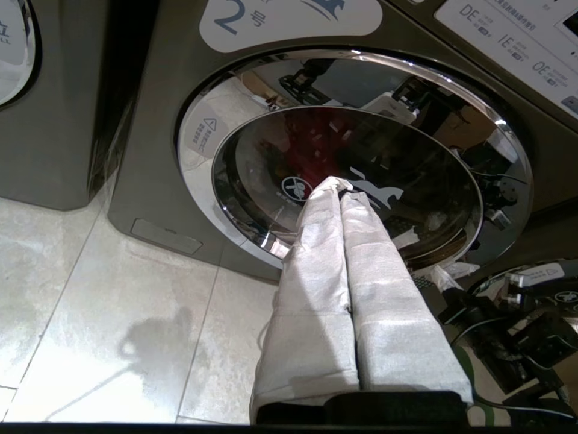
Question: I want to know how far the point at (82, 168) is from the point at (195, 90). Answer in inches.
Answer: ~16.7 in

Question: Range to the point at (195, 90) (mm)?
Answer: ~529 mm

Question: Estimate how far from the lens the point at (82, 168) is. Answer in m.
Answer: ~0.818 m

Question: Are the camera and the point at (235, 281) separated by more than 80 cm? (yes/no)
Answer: yes

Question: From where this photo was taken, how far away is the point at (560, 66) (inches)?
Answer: ~16.8 in

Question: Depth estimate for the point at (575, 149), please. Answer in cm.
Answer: ~50.3 cm

